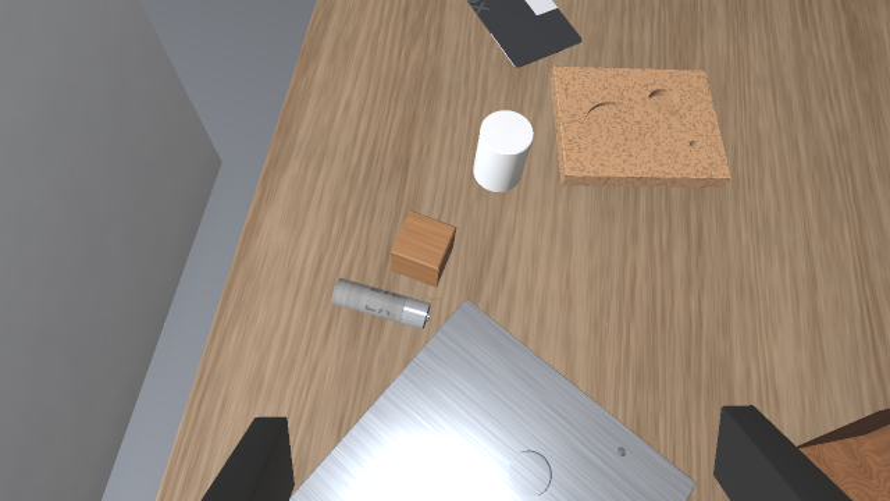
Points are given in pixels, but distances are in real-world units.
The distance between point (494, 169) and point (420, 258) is 7 centimeters.
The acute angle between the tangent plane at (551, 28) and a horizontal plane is 0°.
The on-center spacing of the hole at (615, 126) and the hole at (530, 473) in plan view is 21 centimeters.
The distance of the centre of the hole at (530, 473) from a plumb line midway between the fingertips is 4 centimeters.
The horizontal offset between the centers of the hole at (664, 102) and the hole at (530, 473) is 24 centimeters.
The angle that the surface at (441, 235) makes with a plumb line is 89°.
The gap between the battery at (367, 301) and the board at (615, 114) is 11 centimeters.
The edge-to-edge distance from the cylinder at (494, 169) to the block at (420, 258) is 4 centimeters.
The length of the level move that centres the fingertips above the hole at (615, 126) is 23 centimeters.
